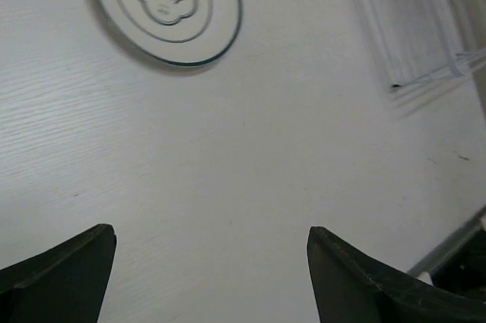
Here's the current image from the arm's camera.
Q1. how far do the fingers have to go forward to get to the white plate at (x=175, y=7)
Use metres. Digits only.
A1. 0.349

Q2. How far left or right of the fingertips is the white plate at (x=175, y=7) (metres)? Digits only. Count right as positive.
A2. -0.051

